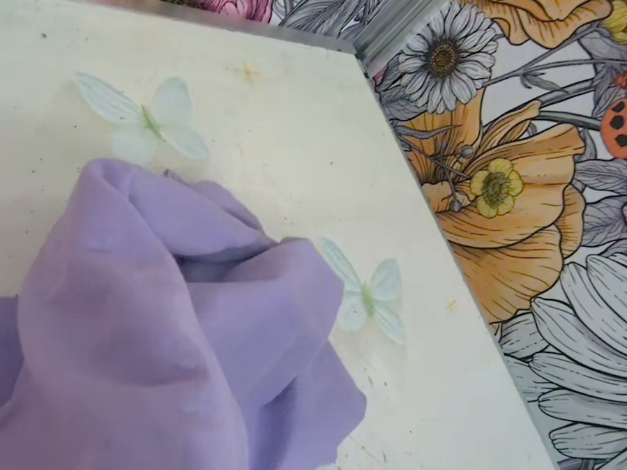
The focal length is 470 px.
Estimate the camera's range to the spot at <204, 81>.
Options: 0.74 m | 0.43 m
0.43 m
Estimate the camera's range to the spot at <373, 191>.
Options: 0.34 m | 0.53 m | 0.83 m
0.53 m
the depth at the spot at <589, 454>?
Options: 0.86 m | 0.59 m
0.59 m
